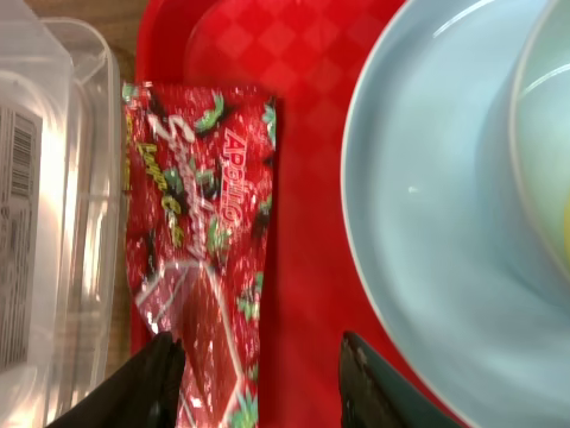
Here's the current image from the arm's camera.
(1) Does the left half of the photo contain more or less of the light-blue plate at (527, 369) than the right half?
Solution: less
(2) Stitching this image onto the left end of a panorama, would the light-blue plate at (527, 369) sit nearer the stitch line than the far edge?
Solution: yes
